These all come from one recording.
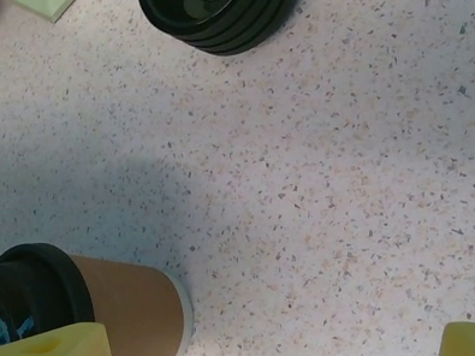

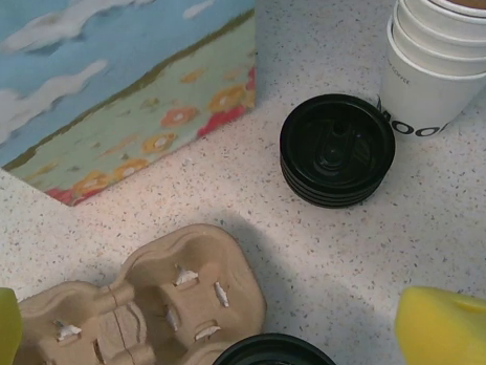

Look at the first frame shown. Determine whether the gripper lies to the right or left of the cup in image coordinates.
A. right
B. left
A
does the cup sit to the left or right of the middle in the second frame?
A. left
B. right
B
